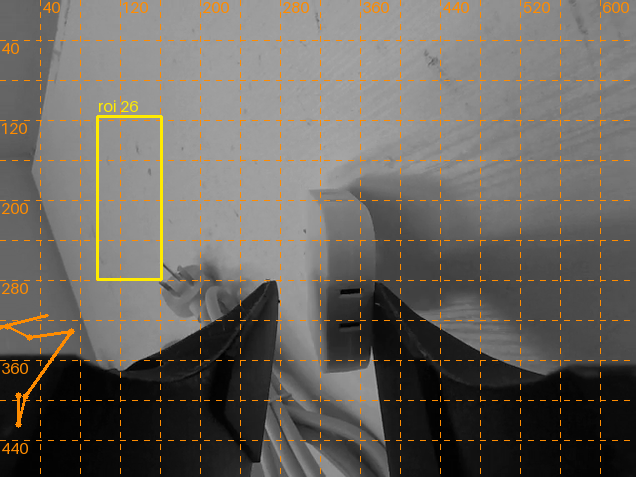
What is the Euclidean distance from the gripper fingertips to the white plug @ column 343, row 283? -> 0.7 inches.
